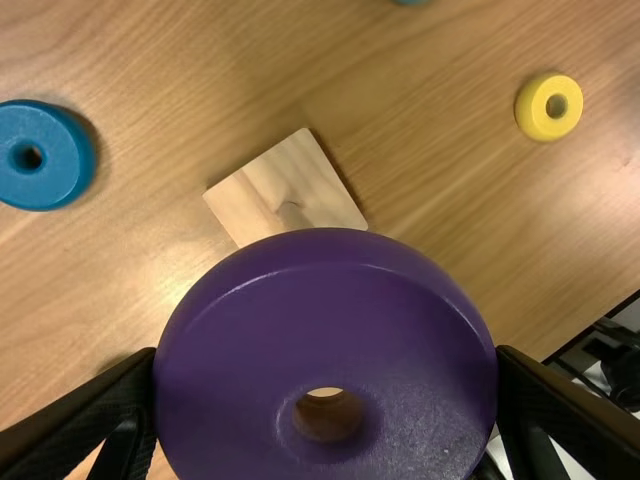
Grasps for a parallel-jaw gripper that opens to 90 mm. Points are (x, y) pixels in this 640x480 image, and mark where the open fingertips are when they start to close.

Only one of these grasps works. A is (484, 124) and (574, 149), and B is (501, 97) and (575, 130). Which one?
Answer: B

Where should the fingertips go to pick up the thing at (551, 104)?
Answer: [[538, 61], [542, 155]]

